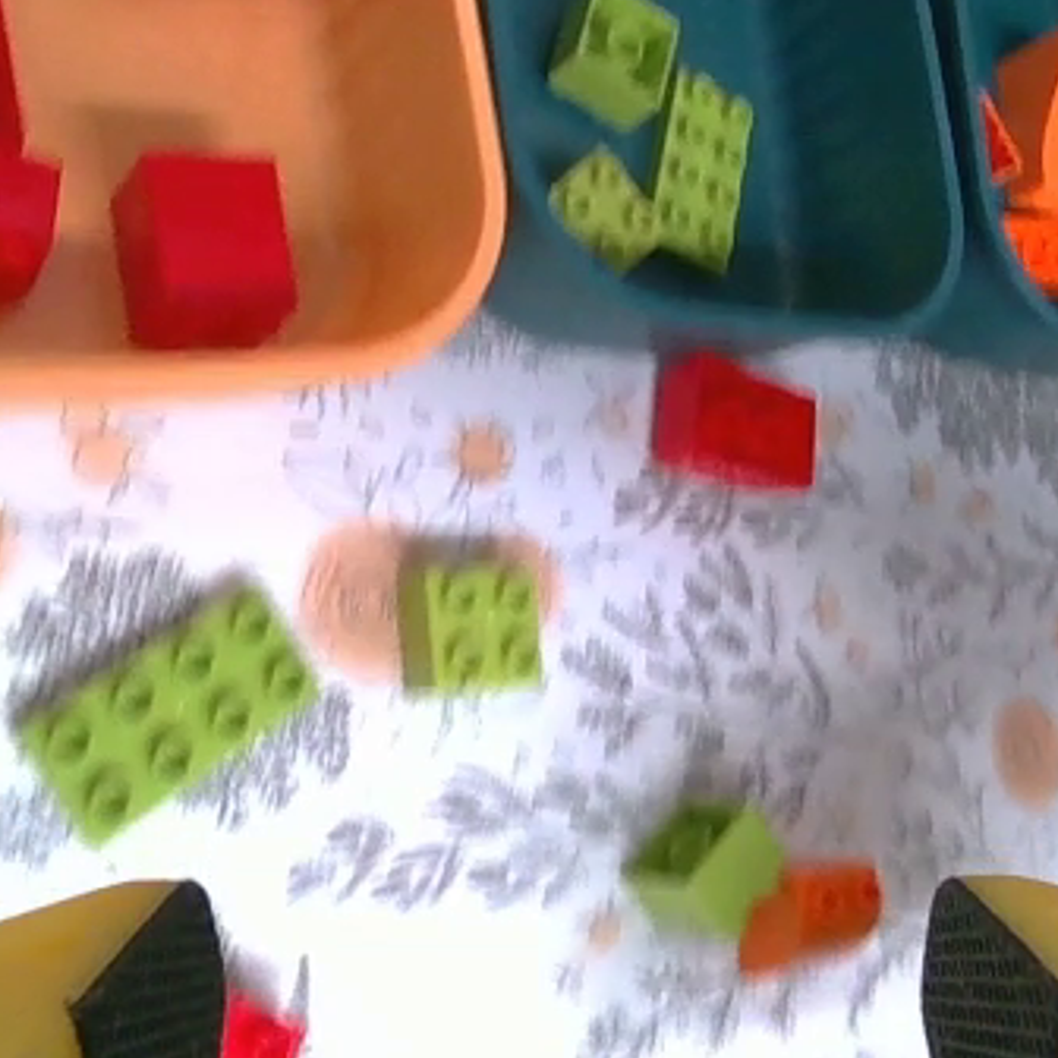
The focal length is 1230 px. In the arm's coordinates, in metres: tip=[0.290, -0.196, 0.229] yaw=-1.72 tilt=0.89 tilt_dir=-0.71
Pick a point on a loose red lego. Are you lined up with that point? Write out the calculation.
Loose red lego: pixel (735, 417)
Spot straight below the gripper: (41, 865)
Error right in the picture ≈ 0.181 m
Error up in the picture ≈ 0.125 m
Picture right, in the arm's axes = (cos(yaw), sin(yaw)) = (cos(-1.72), sin(-1.72)) = (-0.149, -0.989)
Picture up, in the arm's axes = (-sin(yaw), cos(yaw)) = (0.989, -0.149)
Move = error right · picture right + error up · picture up = 0.181 · (-0.149, -0.989) + 0.125 · (0.989, -0.149) = (0.097, -0.198) m
Target = tip + move = (0.290, -0.196) + (0.097, -0.198) = (0.387, -0.394) m
Distance to move = √(0.097² + (-0.198)²) = 0.220 m
Lined up (within 0.02 m)? 0.220 ≥ 0.02, so no
